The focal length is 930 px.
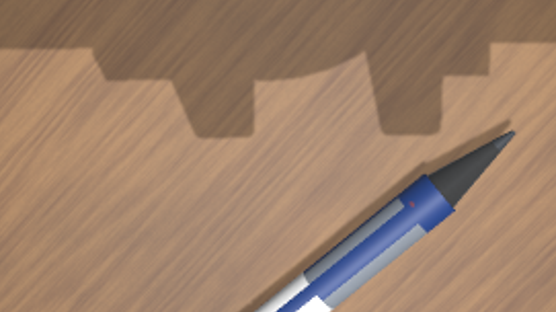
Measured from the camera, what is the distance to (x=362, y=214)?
0.229m

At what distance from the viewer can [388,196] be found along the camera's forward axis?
0.749 ft

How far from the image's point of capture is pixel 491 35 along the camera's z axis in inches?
8.69

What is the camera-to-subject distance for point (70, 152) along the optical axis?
229 mm

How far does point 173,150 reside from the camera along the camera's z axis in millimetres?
228

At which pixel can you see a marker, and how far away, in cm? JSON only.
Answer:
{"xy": [358, 257], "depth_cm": 21.9}
